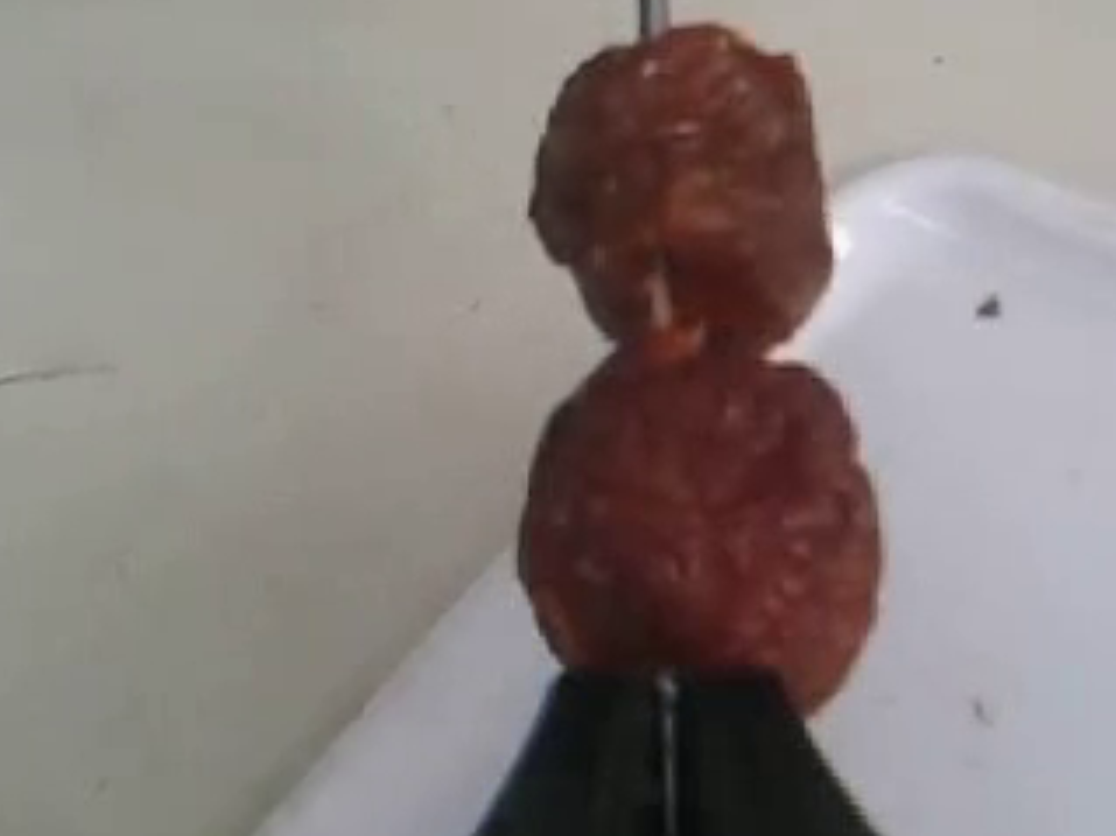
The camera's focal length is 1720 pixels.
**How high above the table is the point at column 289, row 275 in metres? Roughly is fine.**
~0.00 metres

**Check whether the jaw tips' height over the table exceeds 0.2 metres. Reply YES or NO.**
NO

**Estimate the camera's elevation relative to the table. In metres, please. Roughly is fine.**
~0.22 metres

